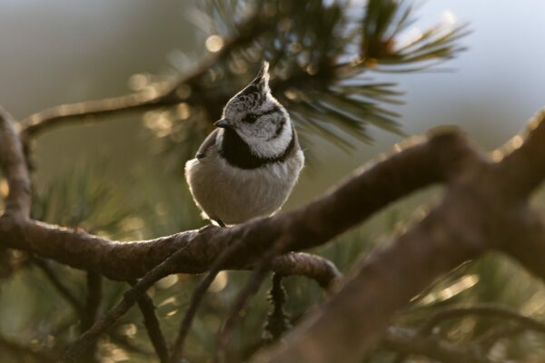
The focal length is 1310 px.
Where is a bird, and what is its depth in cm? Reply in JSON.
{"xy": [247, 158], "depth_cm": 65.3}
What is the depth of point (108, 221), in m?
0.597
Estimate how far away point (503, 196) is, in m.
0.353
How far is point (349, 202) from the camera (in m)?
0.365
